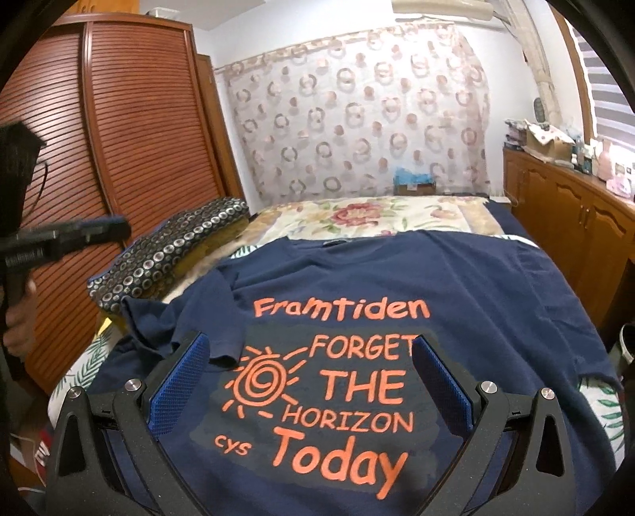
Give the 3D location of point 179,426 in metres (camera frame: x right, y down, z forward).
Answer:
(-0.112, 0.139, 0.152)

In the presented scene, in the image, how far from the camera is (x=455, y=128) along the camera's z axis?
1.474 m

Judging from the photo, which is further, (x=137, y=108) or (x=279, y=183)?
(x=279, y=183)

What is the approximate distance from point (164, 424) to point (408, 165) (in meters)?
2.117

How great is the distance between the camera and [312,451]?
0.424 feet

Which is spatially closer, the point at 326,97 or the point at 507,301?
the point at 507,301

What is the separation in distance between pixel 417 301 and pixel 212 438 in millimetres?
227

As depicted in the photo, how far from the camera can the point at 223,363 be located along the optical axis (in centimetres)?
21.4

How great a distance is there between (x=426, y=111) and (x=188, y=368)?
83.48 inches

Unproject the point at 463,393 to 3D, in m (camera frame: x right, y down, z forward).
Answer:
(0.050, 0.043, 0.061)

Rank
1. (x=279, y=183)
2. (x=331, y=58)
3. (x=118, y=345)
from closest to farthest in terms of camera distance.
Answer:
(x=118, y=345) < (x=331, y=58) < (x=279, y=183)

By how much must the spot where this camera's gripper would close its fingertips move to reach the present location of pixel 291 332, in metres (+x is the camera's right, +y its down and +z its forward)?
(-0.020, 0.032, 0.106)

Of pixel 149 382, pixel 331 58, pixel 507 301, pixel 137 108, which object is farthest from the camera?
pixel 331 58

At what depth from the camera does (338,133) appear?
71.97 inches

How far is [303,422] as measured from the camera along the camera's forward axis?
15.1cm

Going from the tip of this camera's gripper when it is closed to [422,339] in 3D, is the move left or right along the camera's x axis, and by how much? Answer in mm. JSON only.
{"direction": "right", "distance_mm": 48}

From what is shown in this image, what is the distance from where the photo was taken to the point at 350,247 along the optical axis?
34.7cm

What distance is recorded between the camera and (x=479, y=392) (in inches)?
2.30

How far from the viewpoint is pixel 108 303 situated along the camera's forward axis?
0.237 m

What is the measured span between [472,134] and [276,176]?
5.877 ft

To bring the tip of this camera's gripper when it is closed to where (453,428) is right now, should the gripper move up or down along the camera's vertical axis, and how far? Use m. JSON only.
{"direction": "down", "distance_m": 0.020}

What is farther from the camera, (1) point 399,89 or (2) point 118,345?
(1) point 399,89

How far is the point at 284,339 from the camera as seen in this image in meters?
0.230

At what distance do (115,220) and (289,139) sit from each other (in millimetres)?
2077

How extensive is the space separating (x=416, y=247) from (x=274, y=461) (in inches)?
11.68

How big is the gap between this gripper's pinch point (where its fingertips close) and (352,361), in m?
0.085

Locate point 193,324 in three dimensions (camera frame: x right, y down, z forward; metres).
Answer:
(-0.134, 0.070, 0.252)
